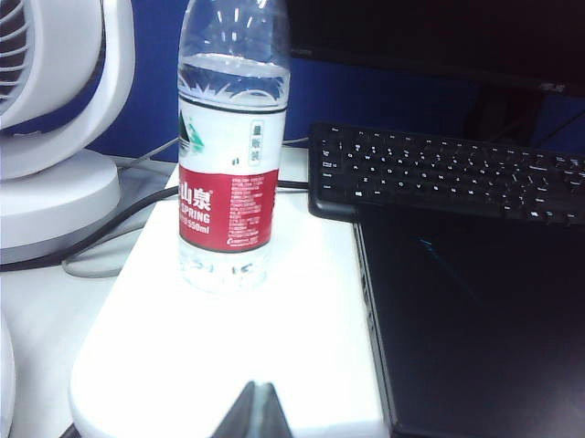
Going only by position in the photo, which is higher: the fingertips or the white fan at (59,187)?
In the photo, the white fan at (59,187) appears higher than the fingertips.
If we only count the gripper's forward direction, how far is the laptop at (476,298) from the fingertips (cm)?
Roughly 16.4 cm ahead of the tips.
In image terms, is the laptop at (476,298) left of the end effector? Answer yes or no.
No.
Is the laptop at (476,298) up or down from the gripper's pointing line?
It's down in the gripper's frame.
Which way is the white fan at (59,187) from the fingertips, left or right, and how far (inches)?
8.4 in to the left.
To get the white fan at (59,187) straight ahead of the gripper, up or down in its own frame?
Move down.
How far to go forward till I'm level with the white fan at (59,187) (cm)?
Roughly 28.3 cm ahead of the tips.
